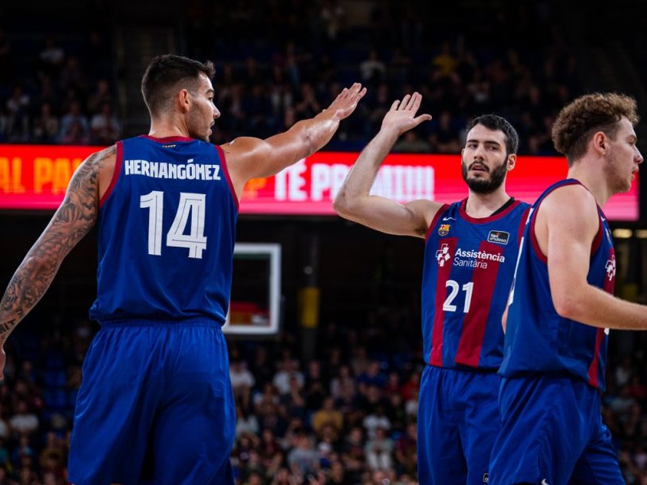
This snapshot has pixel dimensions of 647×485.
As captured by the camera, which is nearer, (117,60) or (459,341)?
(459,341)

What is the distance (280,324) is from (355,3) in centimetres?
1123

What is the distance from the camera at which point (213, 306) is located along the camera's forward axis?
4607mm

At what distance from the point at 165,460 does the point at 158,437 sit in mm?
107

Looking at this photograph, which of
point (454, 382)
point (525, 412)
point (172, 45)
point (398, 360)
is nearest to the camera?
point (525, 412)

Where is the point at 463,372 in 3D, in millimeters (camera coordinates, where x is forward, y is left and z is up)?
(5775, -776, -720)

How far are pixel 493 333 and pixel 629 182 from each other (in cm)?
150

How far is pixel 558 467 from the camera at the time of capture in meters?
4.22

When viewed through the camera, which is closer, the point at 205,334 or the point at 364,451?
the point at 205,334

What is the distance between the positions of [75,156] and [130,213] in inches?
467

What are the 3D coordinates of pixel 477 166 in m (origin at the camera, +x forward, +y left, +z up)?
(6.12, -0.91, 0.45)

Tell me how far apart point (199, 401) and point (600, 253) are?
1786 millimetres

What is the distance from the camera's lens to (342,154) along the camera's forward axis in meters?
16.4

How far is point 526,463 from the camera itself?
4205 millimetres

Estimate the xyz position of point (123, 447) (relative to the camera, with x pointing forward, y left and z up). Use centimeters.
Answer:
(439, 84, -86)

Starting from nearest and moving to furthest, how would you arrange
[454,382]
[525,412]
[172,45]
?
[525,412]
[454,382]
[172,45]

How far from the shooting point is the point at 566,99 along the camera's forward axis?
20.8m

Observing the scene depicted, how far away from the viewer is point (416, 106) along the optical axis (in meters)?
6.39

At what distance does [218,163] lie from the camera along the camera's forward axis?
469 cm

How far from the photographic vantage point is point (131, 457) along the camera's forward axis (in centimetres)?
441

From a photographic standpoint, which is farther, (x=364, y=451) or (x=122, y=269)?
(x=364, y=451)

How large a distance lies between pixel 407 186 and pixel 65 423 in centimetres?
657

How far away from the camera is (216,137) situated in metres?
17.1
